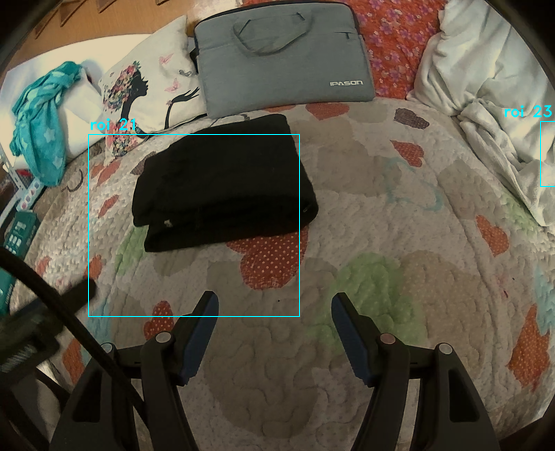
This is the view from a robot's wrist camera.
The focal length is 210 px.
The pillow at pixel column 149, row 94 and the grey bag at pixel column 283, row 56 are 33 centimetres apart.
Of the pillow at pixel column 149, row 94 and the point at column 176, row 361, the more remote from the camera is the pillow at pixel column 149, row 94.
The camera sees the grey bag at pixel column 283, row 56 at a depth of 33 centimetres.
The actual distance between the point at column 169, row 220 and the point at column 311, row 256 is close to 13 centimetres.
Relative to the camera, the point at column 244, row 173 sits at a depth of 19 centimetres.
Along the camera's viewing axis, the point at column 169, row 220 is 18 centimetres out.
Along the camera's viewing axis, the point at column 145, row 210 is 19 centimetres out.
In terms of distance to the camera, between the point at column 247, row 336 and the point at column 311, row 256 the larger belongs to the point at column 311, row 256.
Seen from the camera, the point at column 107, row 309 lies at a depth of 18 centimetres.
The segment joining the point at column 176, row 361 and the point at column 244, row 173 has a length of 16 centimetres.
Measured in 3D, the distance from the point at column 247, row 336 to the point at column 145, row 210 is 15 centimetres.
